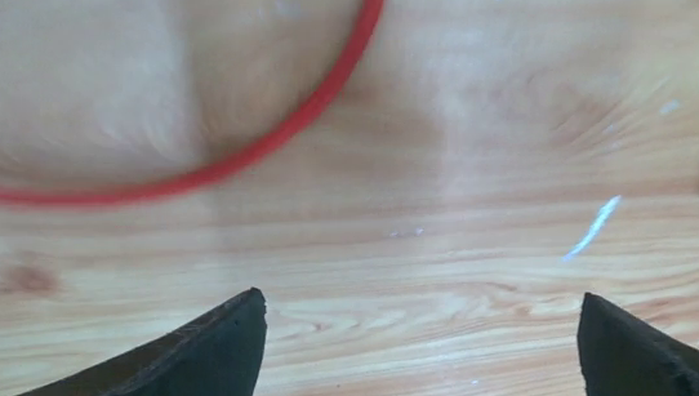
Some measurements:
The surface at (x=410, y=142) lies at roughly 197 millimetres from the camera.
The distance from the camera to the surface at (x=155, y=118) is 186 millimetres.
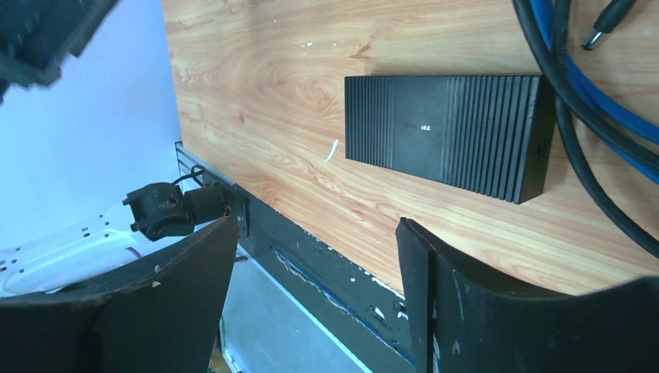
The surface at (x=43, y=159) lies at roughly 668 millimetres from the camera.
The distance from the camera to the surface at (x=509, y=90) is 165 millimetres.
